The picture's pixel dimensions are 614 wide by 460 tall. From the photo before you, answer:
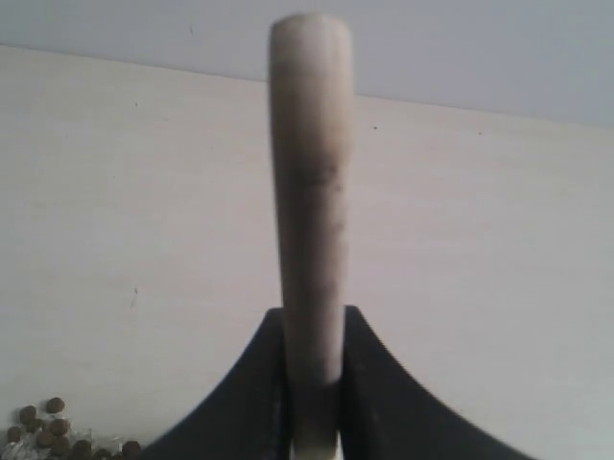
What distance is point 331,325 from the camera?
8.1cm

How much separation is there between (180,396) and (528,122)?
0.46 meters

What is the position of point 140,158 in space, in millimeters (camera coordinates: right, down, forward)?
(-133, -43, 382)

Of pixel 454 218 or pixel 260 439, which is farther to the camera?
pixel 454 218

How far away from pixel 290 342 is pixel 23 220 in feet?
0.98

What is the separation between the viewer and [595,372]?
0.30m

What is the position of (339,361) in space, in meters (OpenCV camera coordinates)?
(0.006, 0.028, 0.087)

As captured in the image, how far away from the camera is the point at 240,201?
1.197ft

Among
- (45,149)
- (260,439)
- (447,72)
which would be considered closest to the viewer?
(260,439)

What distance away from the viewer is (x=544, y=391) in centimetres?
28.8

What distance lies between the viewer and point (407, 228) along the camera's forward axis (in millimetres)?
373

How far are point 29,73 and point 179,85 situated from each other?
0.14 m

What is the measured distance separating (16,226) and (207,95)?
0.22 metres

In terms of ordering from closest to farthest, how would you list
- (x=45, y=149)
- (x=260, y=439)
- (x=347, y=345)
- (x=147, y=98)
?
(x=260, y=439) → (x=347, y=345) → (x=45, y=149) → (x=147, y=98)

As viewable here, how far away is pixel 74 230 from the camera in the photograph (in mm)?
319

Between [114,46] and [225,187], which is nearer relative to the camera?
[225,187]

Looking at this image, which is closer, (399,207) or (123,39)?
(399,207)

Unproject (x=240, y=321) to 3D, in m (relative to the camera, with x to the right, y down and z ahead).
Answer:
(-0.040, 0.067, 0.289)

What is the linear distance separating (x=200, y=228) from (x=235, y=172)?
0.230 feet

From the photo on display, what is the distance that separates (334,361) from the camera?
0.09m

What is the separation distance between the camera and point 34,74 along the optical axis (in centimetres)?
44.3

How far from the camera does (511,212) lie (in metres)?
0.41

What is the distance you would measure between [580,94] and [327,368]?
55.5cm
